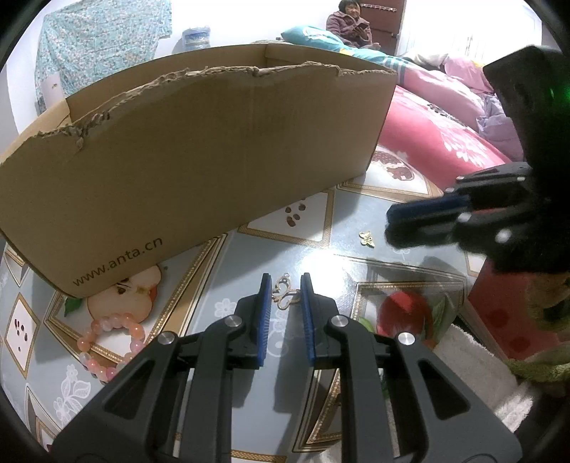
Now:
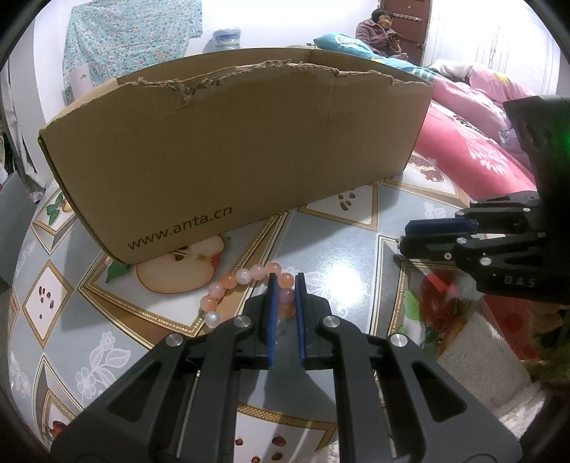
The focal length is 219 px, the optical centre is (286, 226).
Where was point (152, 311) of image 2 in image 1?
[102, 345]
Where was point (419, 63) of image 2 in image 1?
[393, 52]
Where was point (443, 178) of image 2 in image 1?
[413, 175]
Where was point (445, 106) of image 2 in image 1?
[418, 95]
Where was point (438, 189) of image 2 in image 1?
[407, 189]
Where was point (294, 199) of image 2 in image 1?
[231, 220]
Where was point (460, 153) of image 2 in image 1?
[433, 145]
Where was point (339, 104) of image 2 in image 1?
[265, 108]
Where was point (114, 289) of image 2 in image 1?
[71, 322]
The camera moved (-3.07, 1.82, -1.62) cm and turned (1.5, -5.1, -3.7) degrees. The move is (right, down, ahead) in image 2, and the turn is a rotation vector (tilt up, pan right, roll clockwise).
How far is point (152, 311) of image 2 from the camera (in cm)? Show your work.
Same point in image 1: (102, 345)
Lens distortion: too large to triangulate
Depth: about 11.1 cm
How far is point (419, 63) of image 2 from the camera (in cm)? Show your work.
Same point in image 1: (393, 52)
Lens distortion: too large to triangulate
Depth: about 171.9 cm
